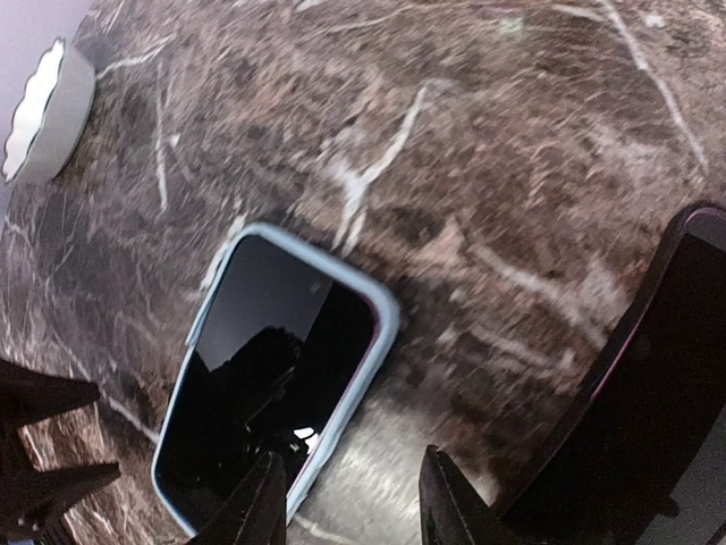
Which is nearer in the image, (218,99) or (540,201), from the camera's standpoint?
(540,201)

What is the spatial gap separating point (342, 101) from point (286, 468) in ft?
0.473

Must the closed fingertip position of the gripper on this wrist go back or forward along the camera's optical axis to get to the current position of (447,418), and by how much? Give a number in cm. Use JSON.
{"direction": "forward", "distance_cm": 2.6}

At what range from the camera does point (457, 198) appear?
0.126 metres

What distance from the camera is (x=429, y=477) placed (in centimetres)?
9.1

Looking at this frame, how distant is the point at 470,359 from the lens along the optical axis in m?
0.119

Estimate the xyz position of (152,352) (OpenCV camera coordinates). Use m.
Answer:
(-0.106, 0.042, 0.186)

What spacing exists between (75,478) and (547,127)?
249 mm

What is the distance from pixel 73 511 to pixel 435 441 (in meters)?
0.330

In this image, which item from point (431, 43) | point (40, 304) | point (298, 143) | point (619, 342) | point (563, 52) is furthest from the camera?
point (40, 304)

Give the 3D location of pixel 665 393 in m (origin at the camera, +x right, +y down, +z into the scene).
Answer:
(0.089, 0.034, 0.082)

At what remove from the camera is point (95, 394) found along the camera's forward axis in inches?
7.13

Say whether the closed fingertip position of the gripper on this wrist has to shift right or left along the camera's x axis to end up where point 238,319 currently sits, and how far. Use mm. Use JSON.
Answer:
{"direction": "left", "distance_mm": 44}

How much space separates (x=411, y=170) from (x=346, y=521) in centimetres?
13.5

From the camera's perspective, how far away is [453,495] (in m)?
0.071

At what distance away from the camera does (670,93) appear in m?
0.093

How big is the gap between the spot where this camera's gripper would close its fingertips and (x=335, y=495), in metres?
0.053

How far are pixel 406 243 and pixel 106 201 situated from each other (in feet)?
0.687

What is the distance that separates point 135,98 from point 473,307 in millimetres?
255

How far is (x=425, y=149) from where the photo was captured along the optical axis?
0.432ft

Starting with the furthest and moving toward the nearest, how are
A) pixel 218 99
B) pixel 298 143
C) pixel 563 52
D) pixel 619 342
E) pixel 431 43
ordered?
pixel 218 99
pixel 298 143
pixel 431 43
pixel 563 52
pixel 619 342

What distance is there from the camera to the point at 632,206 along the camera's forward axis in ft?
0.327

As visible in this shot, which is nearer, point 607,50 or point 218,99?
point 607,50

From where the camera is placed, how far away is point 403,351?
0.422 ft

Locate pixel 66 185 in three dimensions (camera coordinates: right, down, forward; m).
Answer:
(-0.243, -0.074, 0.263)

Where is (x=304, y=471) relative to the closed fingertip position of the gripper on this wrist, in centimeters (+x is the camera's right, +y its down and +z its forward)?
(-1.7, 1.9, 3.2)

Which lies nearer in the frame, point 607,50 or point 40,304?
point 607,50
